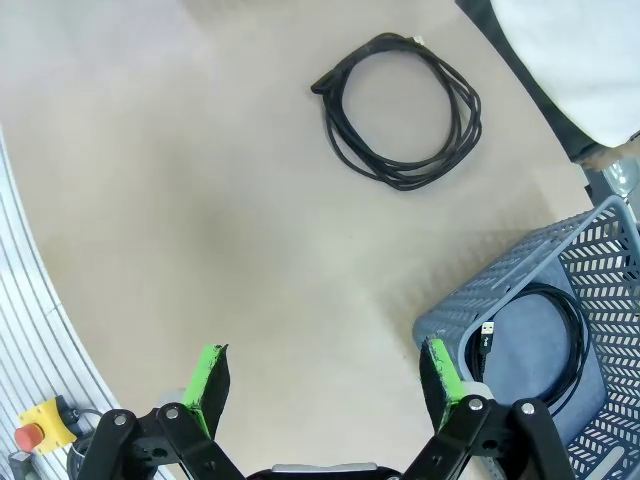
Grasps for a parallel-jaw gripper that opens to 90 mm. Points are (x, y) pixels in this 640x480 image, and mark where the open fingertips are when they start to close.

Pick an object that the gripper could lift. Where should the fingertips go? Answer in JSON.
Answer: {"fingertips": [[436, 139], [466, 167]]}

